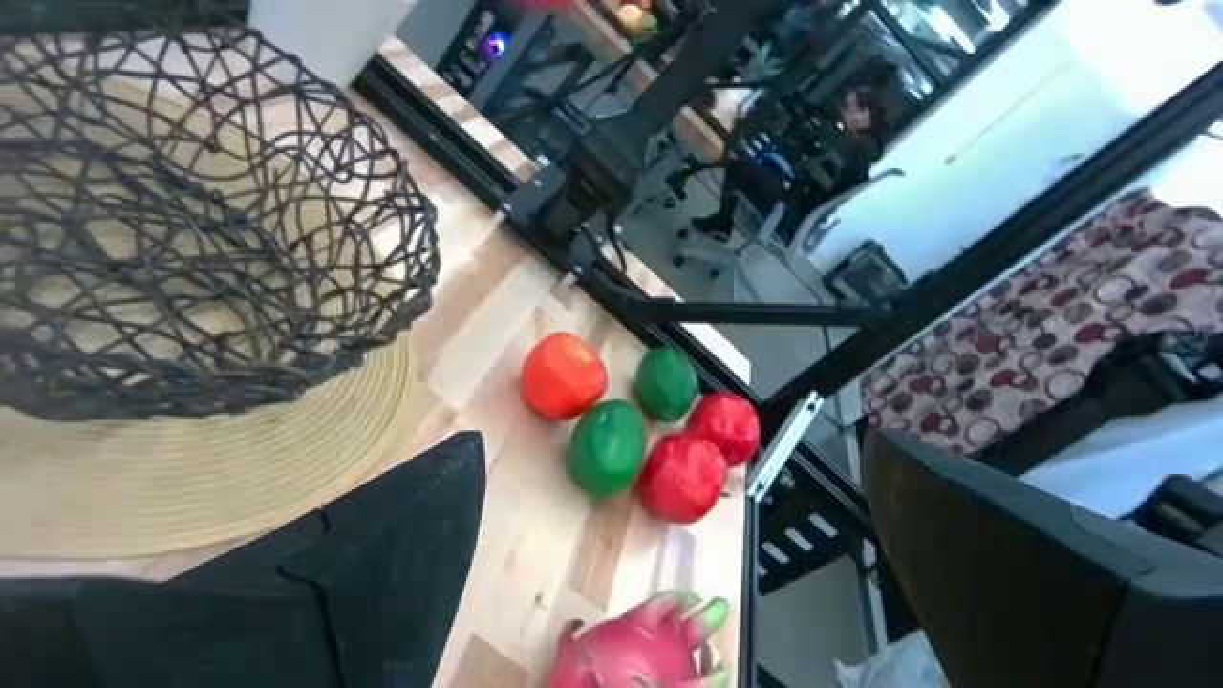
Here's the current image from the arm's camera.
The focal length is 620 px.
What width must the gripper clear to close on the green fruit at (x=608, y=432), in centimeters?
6.3
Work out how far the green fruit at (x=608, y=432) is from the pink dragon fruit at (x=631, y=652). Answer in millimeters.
195
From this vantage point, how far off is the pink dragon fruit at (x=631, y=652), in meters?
0.357
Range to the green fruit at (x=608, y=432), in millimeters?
520
